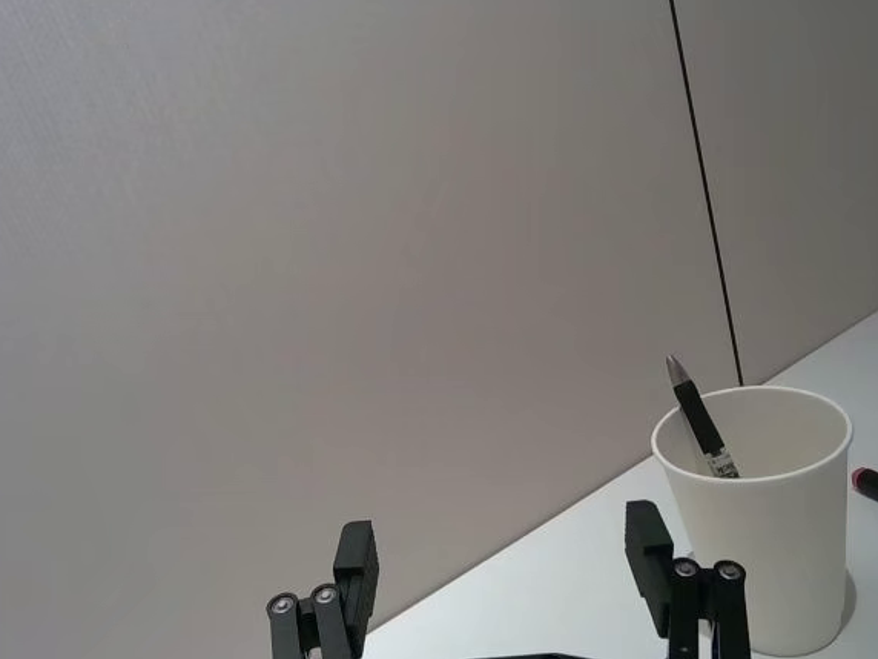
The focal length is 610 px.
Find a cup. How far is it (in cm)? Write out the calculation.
Pixel: (775, 519)
Endpoints: (682, 517), (844, 523)
Size in the image = √((844 − 682)² + (523 − 517)²) = 162 px
Physical size ≈ 7.2 cm
Depth = focal length × physical size ÷ size in the image = 610 × 7.2 ÷ 162 = 27.1 cm
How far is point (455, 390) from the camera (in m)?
0.408
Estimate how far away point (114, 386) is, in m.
0.312
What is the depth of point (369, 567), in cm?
17.3
